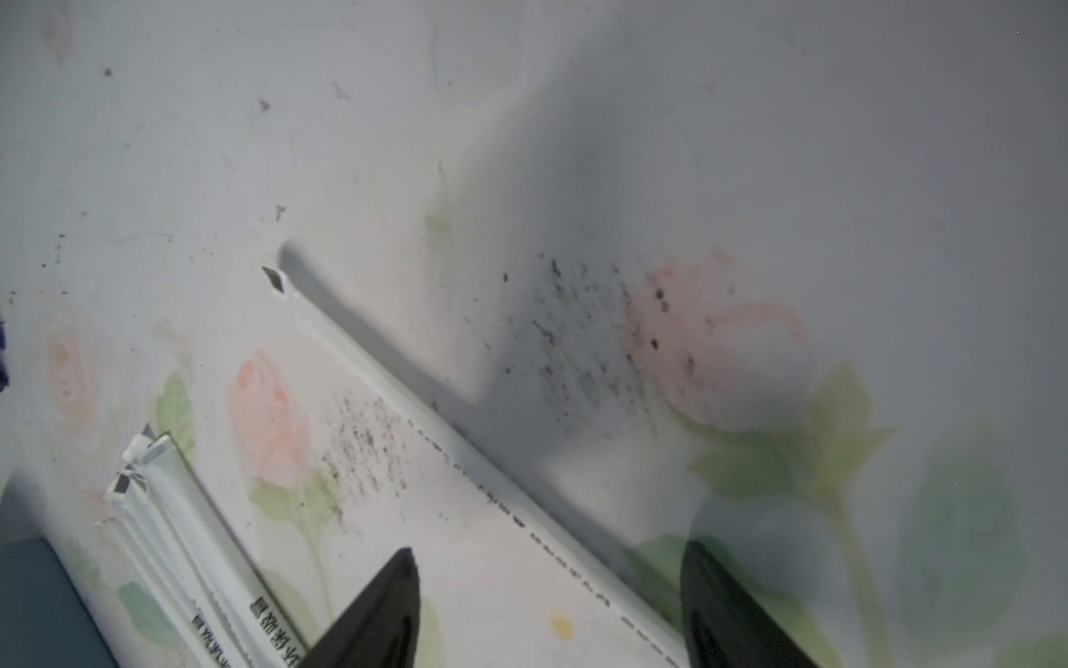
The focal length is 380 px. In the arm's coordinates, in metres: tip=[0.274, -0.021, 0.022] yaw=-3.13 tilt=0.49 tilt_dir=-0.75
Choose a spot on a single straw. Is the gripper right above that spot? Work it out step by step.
Single straw: pixel (463, 457)
Going straight down, the gripper lands at: (556, 529)
Error right in the image ≈ -0.030 m
Error up in the image ≈ 0.014 m
Image right, in the arm's axes = (cos(yaw), sin(yaw)) = (cos(-3.13), sin(-3.13)) = (-1.000, -0.012)
Image up, in the arm's axes = (-sin(yaw), cos(yaw)) = (0.012, -1.000)
Move = error right · image right + error up · image up = -0.030 · (-1.000, -0.012) + 0.014 · (0.012, -1.000) = (0.030, -0.014) m
New position = tip + move = (0.274, -0.021) + (0.030, -0.014) = (0.304, -0.035) m
Length of the move = √(0.030² + (-0.014)²) = 0.033 m
Lined up (within 0.02 m)? 0.033 ≥ 0.02, so no
